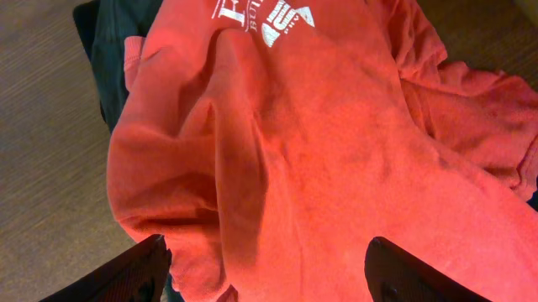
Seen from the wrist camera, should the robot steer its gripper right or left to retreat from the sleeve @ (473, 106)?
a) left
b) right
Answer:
a
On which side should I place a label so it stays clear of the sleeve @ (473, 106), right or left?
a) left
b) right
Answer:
a
